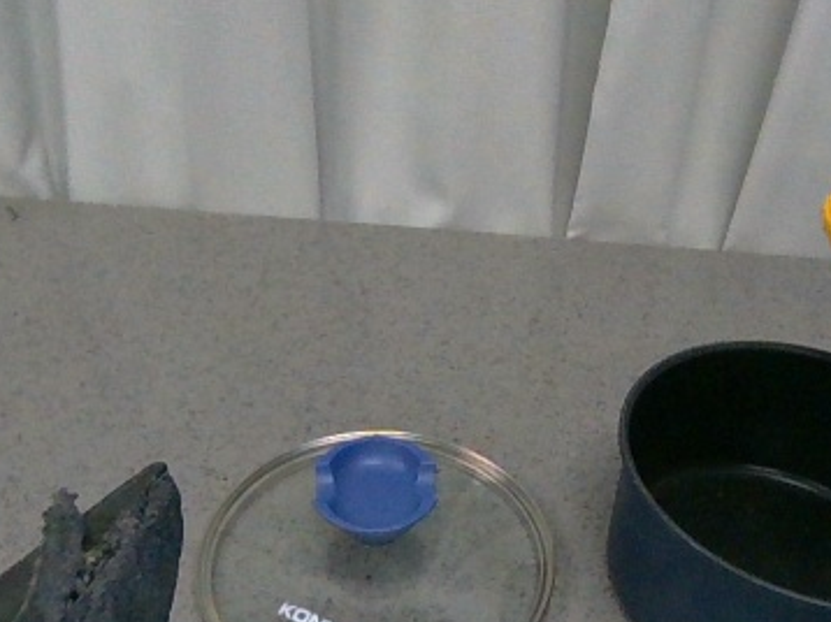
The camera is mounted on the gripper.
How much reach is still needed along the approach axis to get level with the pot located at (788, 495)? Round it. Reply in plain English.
Along the gripper's pointing direction, the pot located at (788, 495) lies ahead of the fingertips by 31 centimeters.
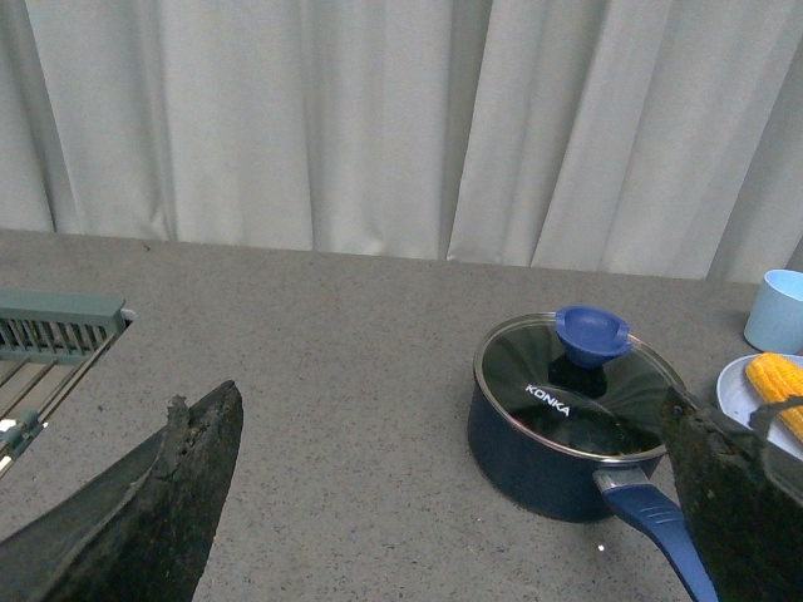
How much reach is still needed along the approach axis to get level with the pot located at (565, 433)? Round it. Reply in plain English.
Along the gripper's pointing direction, the pot located at (565, 433) lies ahead of the fingertips by 19 centimeters.
